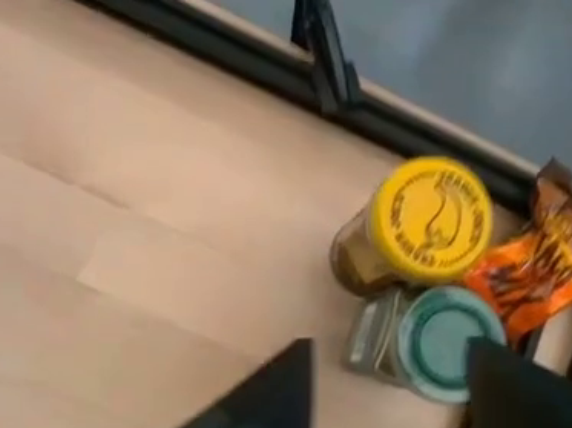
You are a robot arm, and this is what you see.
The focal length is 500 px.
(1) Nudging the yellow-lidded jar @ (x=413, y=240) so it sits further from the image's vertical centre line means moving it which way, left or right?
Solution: right
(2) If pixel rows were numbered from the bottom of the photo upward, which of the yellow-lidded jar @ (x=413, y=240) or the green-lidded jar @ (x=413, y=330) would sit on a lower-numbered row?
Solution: the green-lidded jar
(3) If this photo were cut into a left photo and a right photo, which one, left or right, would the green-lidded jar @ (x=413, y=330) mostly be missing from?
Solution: left
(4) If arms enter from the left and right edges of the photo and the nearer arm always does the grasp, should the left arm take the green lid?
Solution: no
